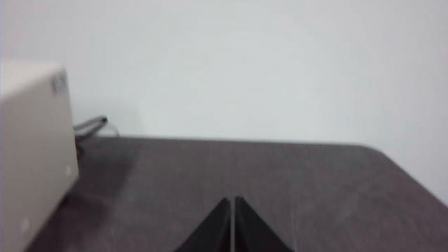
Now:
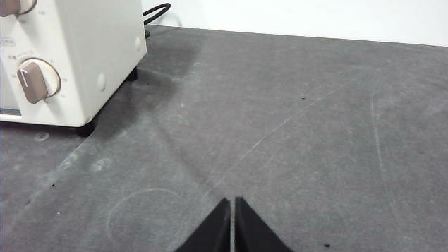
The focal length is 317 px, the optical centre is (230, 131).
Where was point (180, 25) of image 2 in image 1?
[118, 135]
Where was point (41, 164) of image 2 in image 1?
out of view
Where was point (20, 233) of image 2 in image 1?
out of view
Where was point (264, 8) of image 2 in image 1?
[196, 119]
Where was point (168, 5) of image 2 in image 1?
[105, 120]
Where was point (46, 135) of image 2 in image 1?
out of view
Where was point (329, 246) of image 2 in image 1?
out of view
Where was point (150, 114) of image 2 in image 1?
[77, 247]
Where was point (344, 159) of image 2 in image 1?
out of view
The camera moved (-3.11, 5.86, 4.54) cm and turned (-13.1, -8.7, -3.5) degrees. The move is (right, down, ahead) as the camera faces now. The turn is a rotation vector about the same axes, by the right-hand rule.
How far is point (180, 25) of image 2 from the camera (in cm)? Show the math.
Same point in image 1: (118, 135)
Lens distortion: small
Without the rotation = (118, 135) rotated by (13.1, 8.7, 3.5) degrees = (170, 57)
Shift in y = 57 - 25 = 32 px
Pixels from centre = 57 - 131 = -74 px
Depth = (focal length * move down - pixels from centre * move ahead) / shift = (317 * 5.86 - (-74) * 4.54) / 32 = (1857.62 - (-335.96)) / 32 = 2193.58 / 32 = 68.5 cm
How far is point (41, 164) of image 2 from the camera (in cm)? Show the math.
Same point in image 1: out of view, so can't triangulate
Estimated depth ~ 30.5 cm
